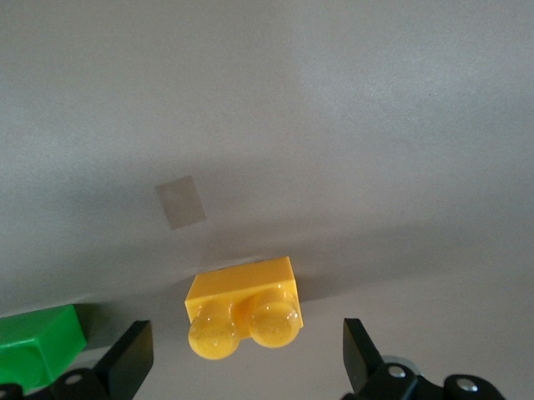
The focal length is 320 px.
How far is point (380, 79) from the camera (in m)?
0.197
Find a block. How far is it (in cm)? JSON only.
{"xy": [236, 303], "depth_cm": 18.8}
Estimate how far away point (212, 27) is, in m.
0.186
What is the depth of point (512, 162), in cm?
21.2
